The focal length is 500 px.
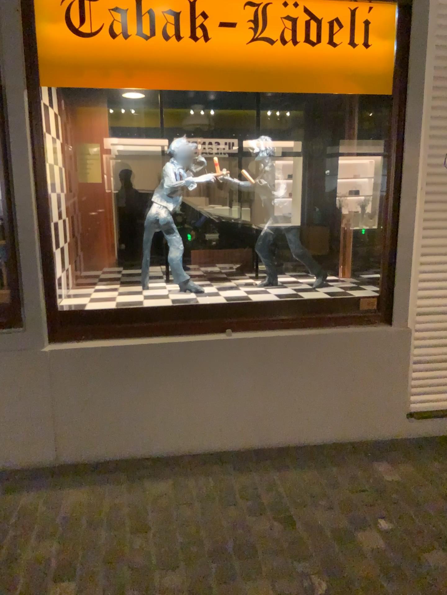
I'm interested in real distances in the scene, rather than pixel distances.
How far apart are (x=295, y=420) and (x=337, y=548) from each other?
822 mm

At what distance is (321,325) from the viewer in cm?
274

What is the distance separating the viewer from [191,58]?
241 centimetres

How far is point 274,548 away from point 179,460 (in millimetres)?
759

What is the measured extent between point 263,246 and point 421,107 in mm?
1142

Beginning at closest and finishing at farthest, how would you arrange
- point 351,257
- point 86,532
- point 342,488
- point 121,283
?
1. point 86,532
2. point 342,488
3. point 121,283
4. point 351,257

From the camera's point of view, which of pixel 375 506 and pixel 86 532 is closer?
pixel 86 532

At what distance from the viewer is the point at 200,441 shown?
2697 mm

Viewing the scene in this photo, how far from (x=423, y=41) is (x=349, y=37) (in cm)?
38

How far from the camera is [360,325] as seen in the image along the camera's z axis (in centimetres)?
274

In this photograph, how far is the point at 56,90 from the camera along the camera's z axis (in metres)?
2.35

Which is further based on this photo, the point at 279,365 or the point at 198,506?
the point at 279,365

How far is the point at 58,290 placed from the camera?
2.60 metres

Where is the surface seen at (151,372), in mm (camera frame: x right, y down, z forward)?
(-368, 419, 2562)

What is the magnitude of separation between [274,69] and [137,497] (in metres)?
2.18

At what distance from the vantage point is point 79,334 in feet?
8.38

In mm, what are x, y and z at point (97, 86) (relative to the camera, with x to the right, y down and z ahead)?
(-593, -975, 2357)

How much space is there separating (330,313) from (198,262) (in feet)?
4.15

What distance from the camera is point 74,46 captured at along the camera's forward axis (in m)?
2.31

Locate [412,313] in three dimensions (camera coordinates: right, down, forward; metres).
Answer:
(1.06, 0.13, 2.78)

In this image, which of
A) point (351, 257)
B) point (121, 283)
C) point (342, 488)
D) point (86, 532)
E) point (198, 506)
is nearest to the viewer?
point (86, 532)

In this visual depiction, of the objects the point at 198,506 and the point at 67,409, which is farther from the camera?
the point at 67,409

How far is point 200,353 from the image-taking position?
8.49 feet
